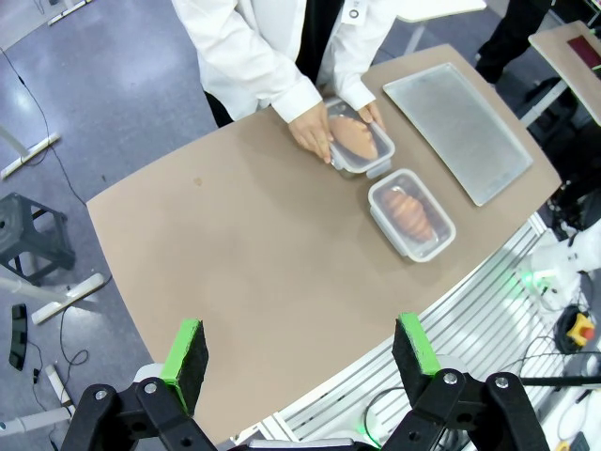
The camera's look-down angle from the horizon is 70°.
